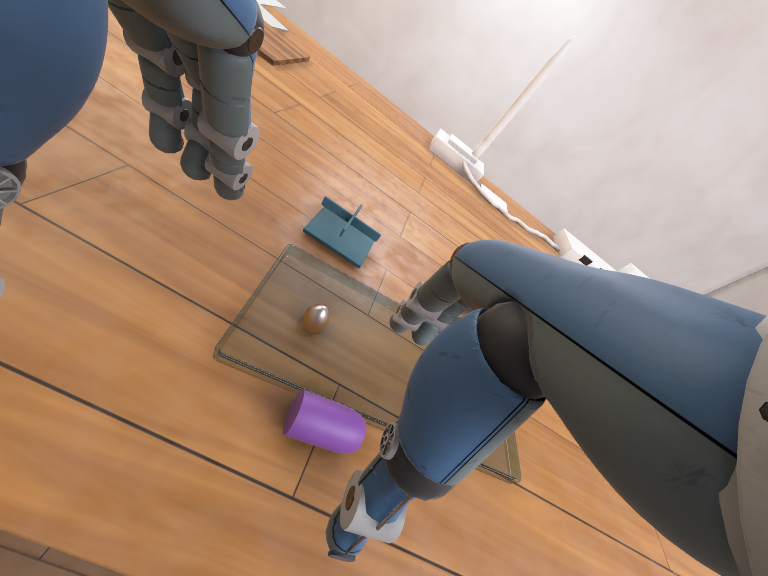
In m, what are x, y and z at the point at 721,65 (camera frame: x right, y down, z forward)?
(1.696, -1.118, 1.469)

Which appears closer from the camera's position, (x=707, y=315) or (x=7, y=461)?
(x=707, y=315)

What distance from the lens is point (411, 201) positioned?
746 millimetres

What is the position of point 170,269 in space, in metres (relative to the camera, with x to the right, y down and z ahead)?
(-0.240, -0.021, 0.329)

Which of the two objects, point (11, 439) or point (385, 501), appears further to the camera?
point (11, 439)

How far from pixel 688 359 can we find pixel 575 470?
1.900 feet

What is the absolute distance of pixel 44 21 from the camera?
0.222ft

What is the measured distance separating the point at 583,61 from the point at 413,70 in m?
0.93

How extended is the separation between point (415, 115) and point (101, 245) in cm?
203.8

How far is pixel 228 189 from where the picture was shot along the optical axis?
243mm

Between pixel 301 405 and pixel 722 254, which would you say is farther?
pixel 722 254

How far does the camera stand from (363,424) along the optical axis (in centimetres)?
30.4

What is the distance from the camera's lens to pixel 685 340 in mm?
64

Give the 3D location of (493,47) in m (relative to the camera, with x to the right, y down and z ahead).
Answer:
(0.613, -1.347, 1.637)

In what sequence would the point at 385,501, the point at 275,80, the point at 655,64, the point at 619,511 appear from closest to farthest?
the point at 385,501 → the point at 619,511 → the point at 275,80 → the point at 655,64

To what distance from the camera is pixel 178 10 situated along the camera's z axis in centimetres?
10.6

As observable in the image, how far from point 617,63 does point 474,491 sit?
2188 millimetres

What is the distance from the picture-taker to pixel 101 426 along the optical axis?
23.0 cm

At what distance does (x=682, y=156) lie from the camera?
173.3 centimetres

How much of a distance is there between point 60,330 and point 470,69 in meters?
2.13

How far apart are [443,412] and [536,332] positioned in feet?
0.16

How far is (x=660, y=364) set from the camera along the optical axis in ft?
0.21

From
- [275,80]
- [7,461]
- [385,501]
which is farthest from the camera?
[275,80]
